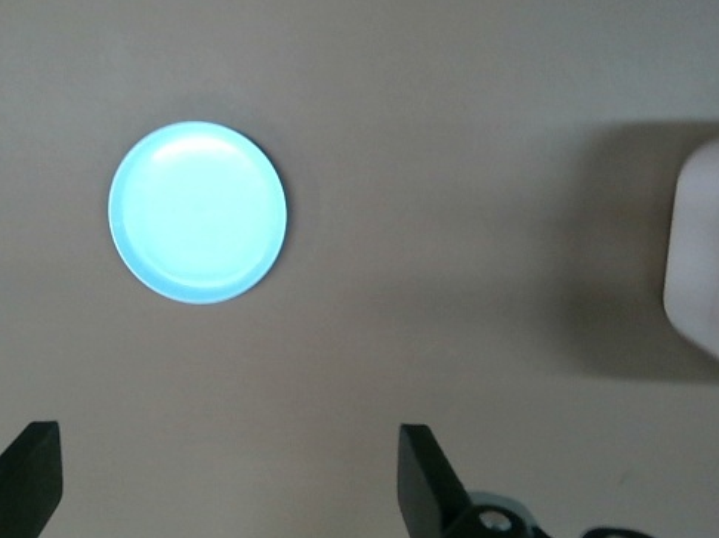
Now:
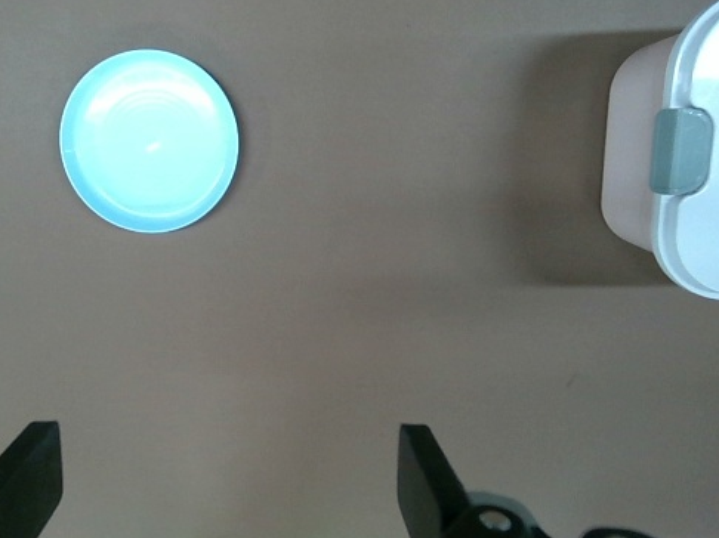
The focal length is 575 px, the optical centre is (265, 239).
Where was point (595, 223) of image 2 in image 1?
[657, 317]
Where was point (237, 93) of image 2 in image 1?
[287, 167]
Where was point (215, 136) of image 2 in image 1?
[263, 210]
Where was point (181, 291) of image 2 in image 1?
[221, 361]
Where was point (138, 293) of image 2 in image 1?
[178, 360]
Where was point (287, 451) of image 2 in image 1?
[321, 528]
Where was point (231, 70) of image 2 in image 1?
[282, 144]
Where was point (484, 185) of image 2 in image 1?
[538, 271]
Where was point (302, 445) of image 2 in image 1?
[336, 523]
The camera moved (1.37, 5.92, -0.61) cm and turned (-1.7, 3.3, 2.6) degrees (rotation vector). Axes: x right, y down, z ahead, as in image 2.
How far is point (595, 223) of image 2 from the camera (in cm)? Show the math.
Same point in image 1: (657, 317)
Lens distortion: small
Without the rotation = (657, 317) rotated by (1.7, -3.3, -2.6) degrees = (612, 281)
Shift in y = 281 − 223 = 58 px
Pixels from centre = 281 − 239 = 42 px
Depth = (focal length × move down − pixels from centre × move ahead) ÷ shift = (575 × 5.92 − 42 × (-0.61)) ÷ 58 = (3404 − (-25.62)) ÷ 58 = 3429.62 ÷ 58 = 59.1 cm
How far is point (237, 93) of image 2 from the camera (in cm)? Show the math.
Same point in image 1: (287, 167)
Lens distortion: small
Without the rotation = (287, 167) rotated by (1.7, -3.3, -2.6) degrees = (250, 149)
Shift in y = 149 − 93 = 56 px
Pixels from centre = 149 − 239 = -90 px
Depth = (focal length × move down − pixels from centre × move ahead) ÷ shift = (575 × 5.92 − (-90) × (-0.61)) ÷ 56 = (3404 − 54.9) ÷ 56 = 3349.1 ÷ 56 = 59.8 cm
